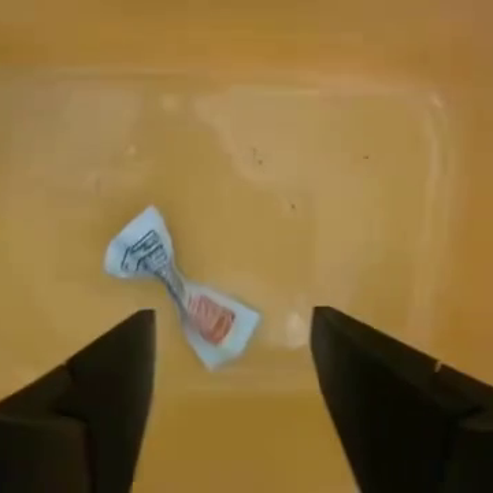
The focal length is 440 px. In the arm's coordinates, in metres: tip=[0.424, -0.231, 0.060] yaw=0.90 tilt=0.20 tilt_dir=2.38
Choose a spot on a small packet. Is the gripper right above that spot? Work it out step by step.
Small packet: at (219, 322)
Where the gripper would land: (214, 273)
Gap right in the image ~ 0.002 m
Gap up in the image ~ -0.019 m
Image right, in the arm's axes = (cos(yaw), sin(yaw)) = (cos(0.90), sin(0.90)) = (0.622, 0.783)
Image up, in the arm's axes = (-sin(yaw), cos(yaw)) = (-0.783, 0.622)
Move = gap right * image right + gap up * image up = 0.002 * (0.622, 0.783) + (-0.019) * (-0.783, 0.622) = (0.016, -0.010) m
New position = tip + move = (0.424, -0.231) + (0.016, -0.010) = (0.440, -0.241) m
Distance to move = sqrt(0.016**2 + (-0.010)**2) = 0.019 m
Lined up (within 0.02 m)? 0.019 < 0.02, so yes
